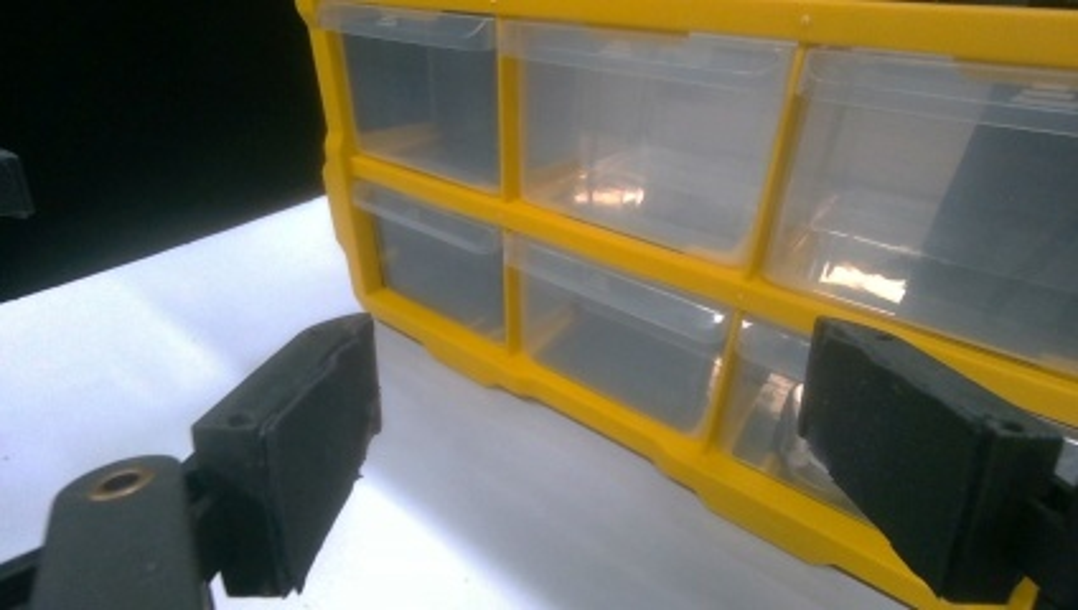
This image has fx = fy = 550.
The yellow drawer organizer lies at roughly 0.24 m from the camera.
